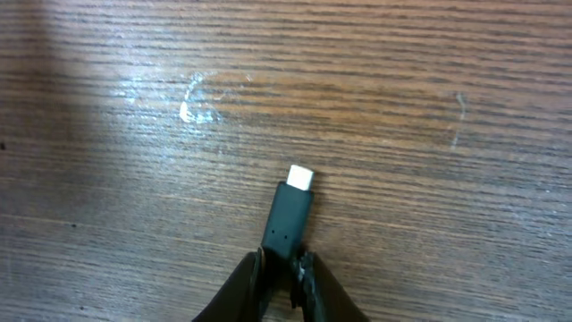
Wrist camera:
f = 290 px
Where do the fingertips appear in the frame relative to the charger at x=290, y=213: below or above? below
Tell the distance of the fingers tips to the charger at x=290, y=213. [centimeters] 2 cm
